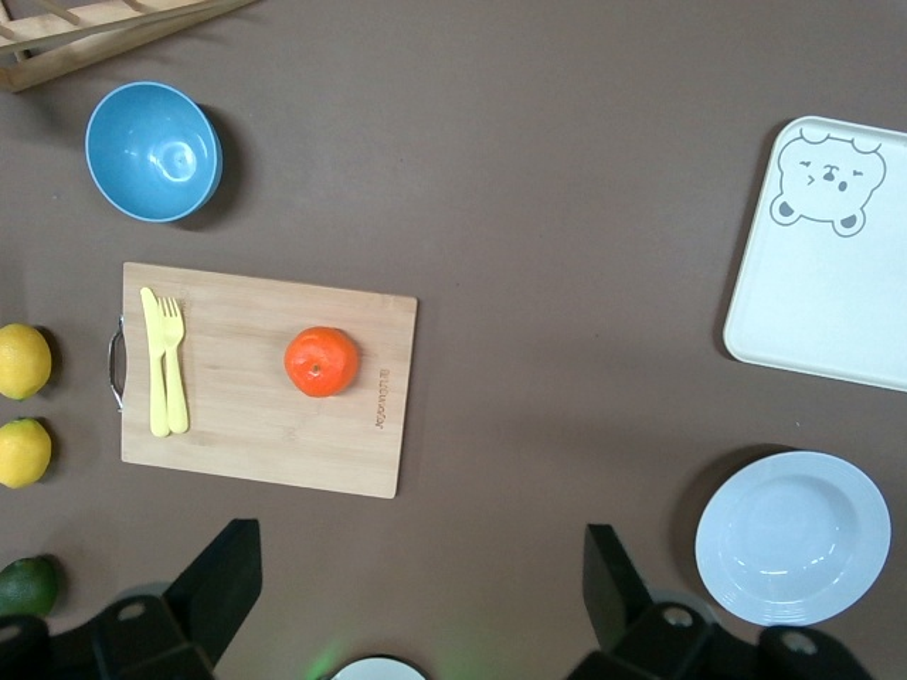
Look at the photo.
Q: If both were moved onto an empty tray, which would take up more of its surface, the orange located at (322, 354) or the blue bowl located at (152, 148)?
A: the blue bowl
Q: Which is less likely to get stuck when fed through a small hole, the orange located at (322, 354) or the blue bowl located at (152, 148)?
A: the orange
Q: Left or right: which direction should I push the plate located at (795, 530) to close its gap with the photo's centre line?
A: left
